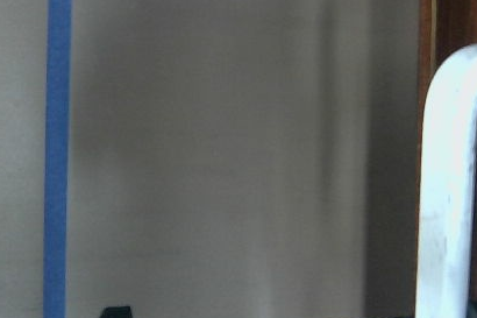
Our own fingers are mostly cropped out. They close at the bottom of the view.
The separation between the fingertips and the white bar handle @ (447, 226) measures 5.3 cm.
